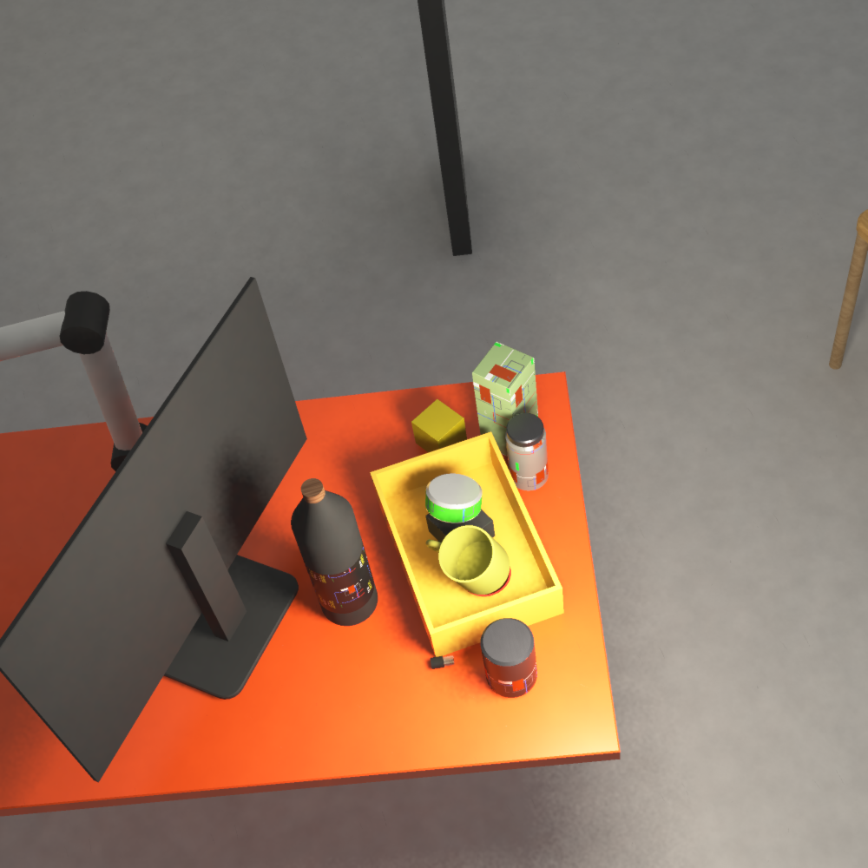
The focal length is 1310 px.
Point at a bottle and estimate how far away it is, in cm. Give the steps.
Location: (334, 555)
Opposite edges: (304, 561), (362, 541)
Apparent size = √((362 − 304)² + (561 − 541)²) = 61 px
Actual size ≈ 8.4 cm
Distance = focal length × actual size / apparent size = 1310 × 8.4 / 61 = 180.4 cm
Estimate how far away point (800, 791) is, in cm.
243.8
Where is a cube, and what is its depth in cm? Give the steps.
Location: (438, 427)
Opposite edges: (413, 432), (461, 416)
Apparent size = √((461 − 413)² + (432 − 416)²) = 51 px
Actual size ≈ 8.1 cm
Distance = focal length × actual size / apparent size = 1310 × 8.1 / 51 = 208.1 cm
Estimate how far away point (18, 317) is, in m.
3.373
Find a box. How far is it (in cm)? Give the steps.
Location: (503, 390)
Opposite edges: (476, 401), (536, 396)
Apparent size = √((536 − 476)² + (401 − 396)²) = 60 px
Actual size ≈ 9.7 cm
Distance = focal length × actual size / apparent size = 1310 × 9.7 / 60 = 211.8 cm
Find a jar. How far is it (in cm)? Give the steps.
Location: (527, 451)
Opposite edges: (507, 453), (546, 450)
Apparent size = √((546 − 507)² + (453 − 450)²) = 39 px
Actual size ≈ 5.9 cm
Distance = focal length × actual size / apparent size = 1310 × 5.9 / 39 = 198.2 cm
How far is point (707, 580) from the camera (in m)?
2.715
